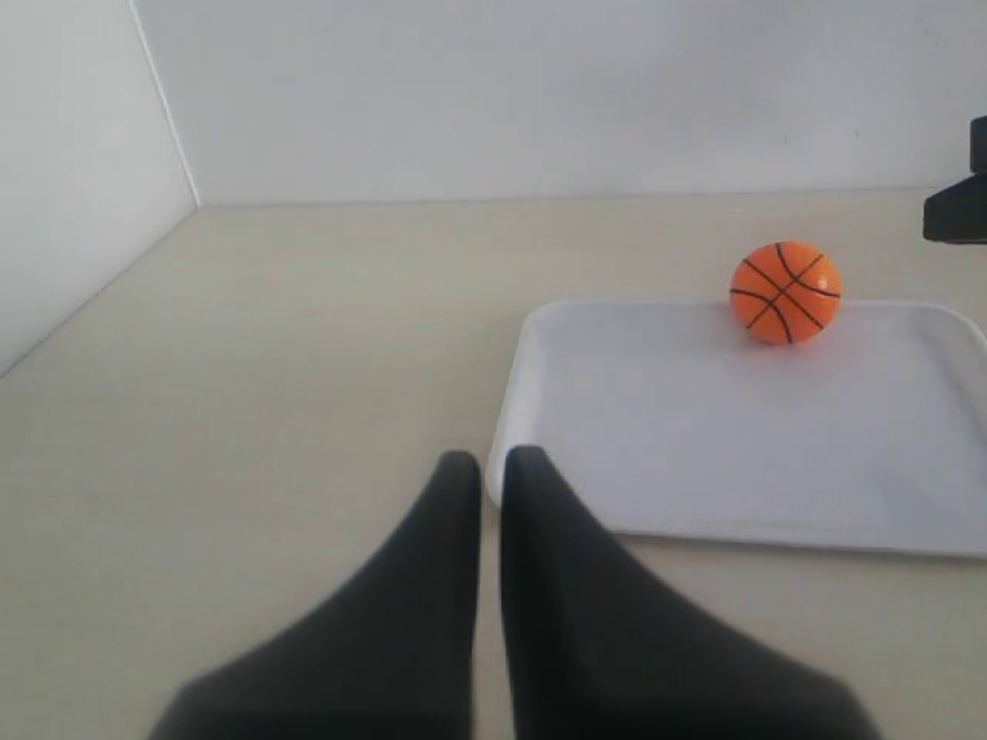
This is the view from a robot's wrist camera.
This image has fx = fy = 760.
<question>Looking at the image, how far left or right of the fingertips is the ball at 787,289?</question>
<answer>Estimate: 16.3 cm to the right.</answer>
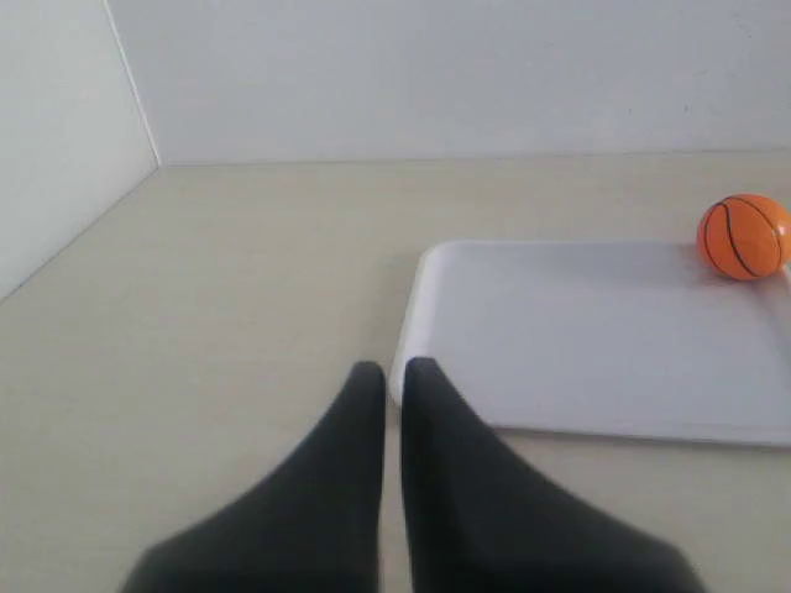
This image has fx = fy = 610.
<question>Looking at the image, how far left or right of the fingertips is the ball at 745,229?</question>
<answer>Estimate: 23.1 cm to the right.</answer>
